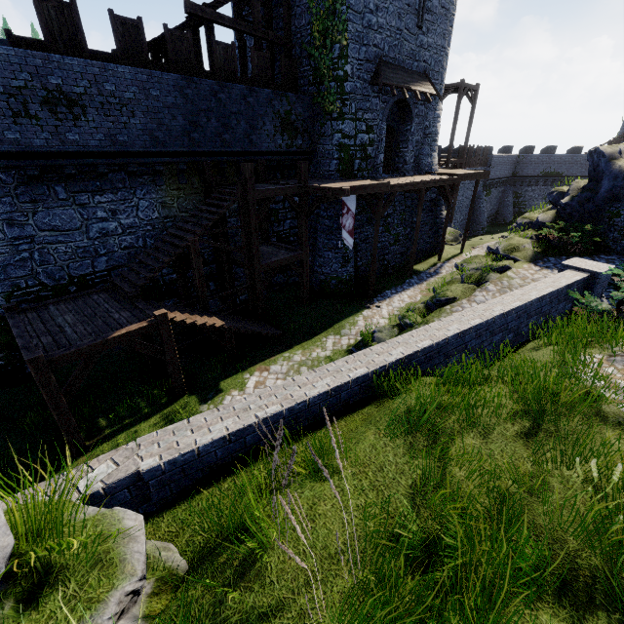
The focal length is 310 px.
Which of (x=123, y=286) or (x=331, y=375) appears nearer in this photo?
(x=331, y=375)

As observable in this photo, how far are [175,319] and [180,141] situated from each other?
7.62 metres

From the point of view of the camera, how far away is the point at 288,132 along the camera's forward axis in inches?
639

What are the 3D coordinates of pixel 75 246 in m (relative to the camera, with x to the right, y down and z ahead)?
(-8.75, -2.44, 11.55)

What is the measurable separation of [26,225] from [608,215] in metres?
25.1

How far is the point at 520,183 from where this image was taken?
140 feet

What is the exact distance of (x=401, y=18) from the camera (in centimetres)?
1622

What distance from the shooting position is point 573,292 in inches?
308

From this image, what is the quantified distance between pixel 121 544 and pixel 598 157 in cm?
2435

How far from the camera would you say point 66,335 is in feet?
27.7

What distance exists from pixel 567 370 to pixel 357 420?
10.1ft

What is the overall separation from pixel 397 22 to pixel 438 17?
3993mm

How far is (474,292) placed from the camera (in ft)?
45.6

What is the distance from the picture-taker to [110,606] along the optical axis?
2.23 m

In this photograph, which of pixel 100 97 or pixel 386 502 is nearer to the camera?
pixel 386 502

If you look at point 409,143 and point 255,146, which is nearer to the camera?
point 255,146

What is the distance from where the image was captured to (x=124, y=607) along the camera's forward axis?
2.35 metres

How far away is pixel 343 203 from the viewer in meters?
14.2

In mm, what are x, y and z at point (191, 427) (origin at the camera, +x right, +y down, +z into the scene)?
(-1478, 1418, 3830)

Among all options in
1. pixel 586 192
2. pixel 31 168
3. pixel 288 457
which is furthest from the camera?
pixel 586 192

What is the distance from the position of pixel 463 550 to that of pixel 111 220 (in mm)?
14271

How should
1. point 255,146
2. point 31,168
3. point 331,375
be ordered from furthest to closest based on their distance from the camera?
point 255,146, point 31,168, point 331,375

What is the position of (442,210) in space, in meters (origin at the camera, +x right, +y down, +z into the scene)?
(9.88, -7.74, 23.69)
